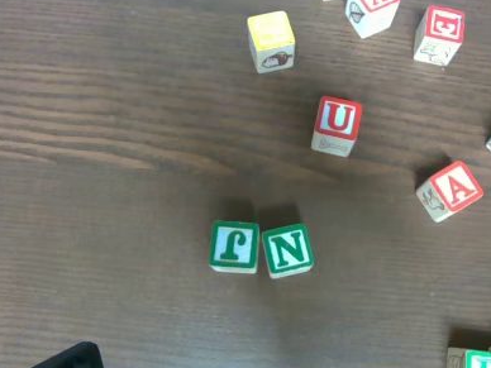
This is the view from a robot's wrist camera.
If the robot grabbed the red-lettered cube at x=449, y=190 when it meant to grab the yellow block at x=270, y=27, did it err to the left or right?
right

From the camera's view, the red-lettered cube at x=449, y=190 is on which side of the yellow block at x=270, y=27: right or left?
right

